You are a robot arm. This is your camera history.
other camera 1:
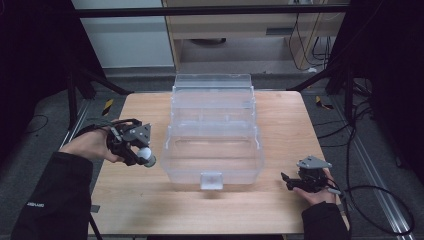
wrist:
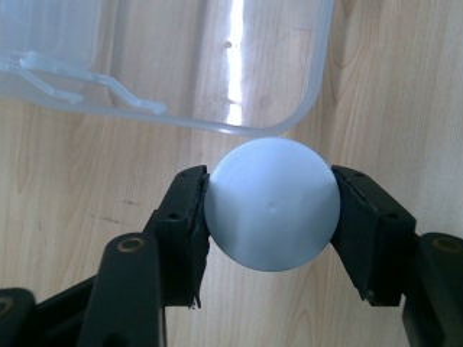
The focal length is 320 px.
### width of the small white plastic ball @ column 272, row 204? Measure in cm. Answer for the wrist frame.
Roughly 4.0 cm

